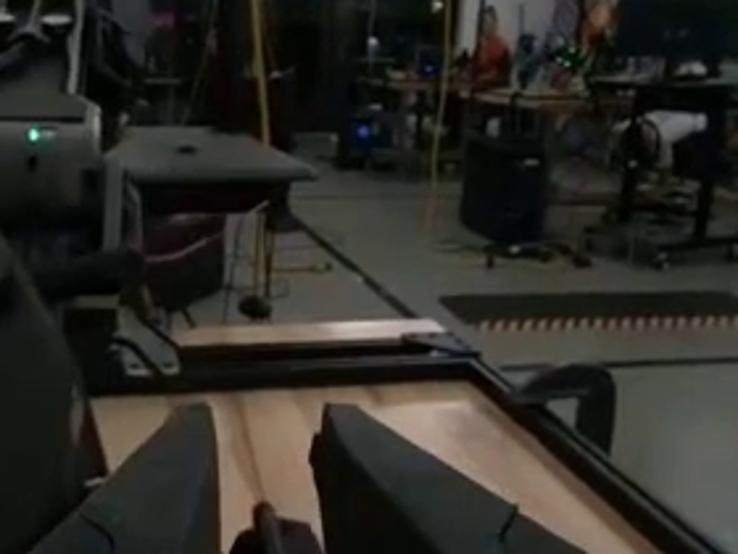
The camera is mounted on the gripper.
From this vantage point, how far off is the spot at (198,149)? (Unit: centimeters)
128.2 centimeters
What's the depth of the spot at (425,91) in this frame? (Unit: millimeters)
5730 millimeters
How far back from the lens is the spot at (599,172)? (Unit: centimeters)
550.4 centimeters
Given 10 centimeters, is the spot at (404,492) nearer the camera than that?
yes
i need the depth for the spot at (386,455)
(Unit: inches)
3.6 inches
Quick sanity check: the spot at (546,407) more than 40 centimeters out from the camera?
yes
